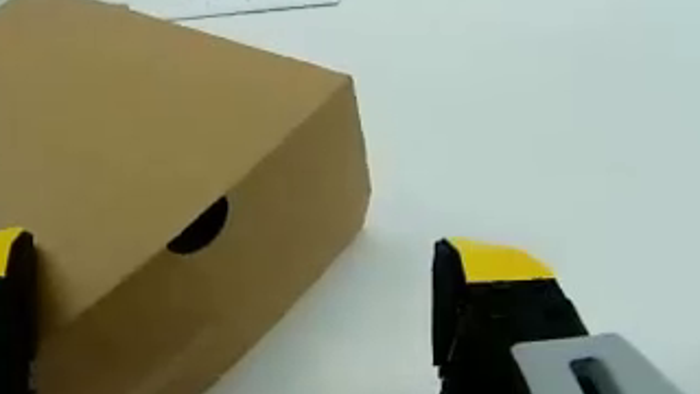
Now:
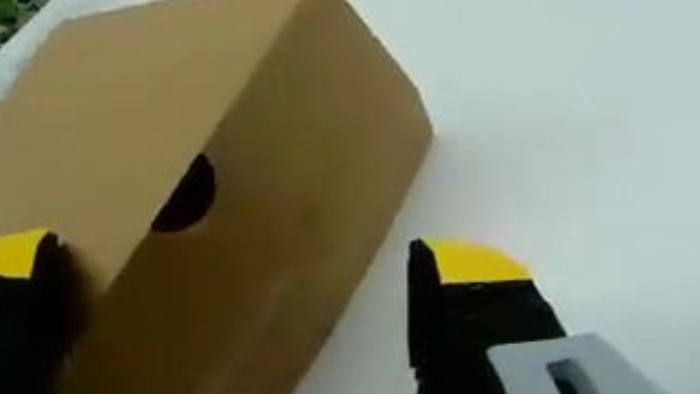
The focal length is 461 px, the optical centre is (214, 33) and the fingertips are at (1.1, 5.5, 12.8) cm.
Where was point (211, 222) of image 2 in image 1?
[209, 251]
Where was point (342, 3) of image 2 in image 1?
[352, 103]
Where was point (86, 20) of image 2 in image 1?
out of view
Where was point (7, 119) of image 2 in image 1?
out of view
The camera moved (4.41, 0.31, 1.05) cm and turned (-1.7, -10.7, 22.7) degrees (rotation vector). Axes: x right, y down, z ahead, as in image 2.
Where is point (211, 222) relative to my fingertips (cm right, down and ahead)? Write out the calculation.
Same point in image 1: (209, 251)
Lens distortion: noticeable, but triangulation still works here
Corrected for the turn = (209, 251) rotated by (1.7, 10.7, -22.7) degrees = (378, 209)
Shift in x = 378 - 211 = 167 px
Pixels from centre = 378 - 214 = 164 px
Depth = (focal length * move right - pixels from centre * move ahead) / shift = (461 * 4.41 - 164 * 1.05) / 167 = (2033.01 - 172.2) / 167 = 1860.81 / 167 = 11.1 cm
Right of the camera ~ -0.1 cm
Down from the camera ~ 4.8 cm
From the fingertips = (right, down, depth) - fingertips = (-0.1, 4.8, 11.1) - (1.1, 5.5, 12.8) = (-1.2, -0.7, -1.7) cm
Would the fingertips close on that exact spot? yes
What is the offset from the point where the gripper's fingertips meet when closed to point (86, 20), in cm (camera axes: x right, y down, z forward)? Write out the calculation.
Same point in image 1: out of view, so can't triangulate
Depth by eye ~ 31.6 cm
Right of the camera ~ -9.1 cm
Down from the camera ~ -0.9 cm
From the fingertips = (right, down, depth) - fingertips = (-9.1, -0.9, 31.6) - (1.1, 5.5, 12.8) = (-10.2, -6.4, 18.8) cm
Would the fingertips close on that exact spot? no
